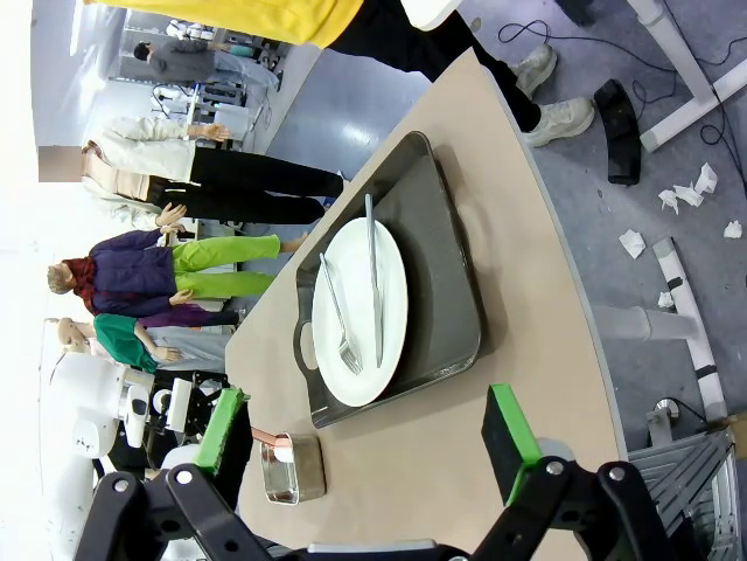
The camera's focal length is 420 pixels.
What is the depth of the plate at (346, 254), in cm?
57.7
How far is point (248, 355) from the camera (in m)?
1.103
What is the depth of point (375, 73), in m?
2.378
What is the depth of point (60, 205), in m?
4.027
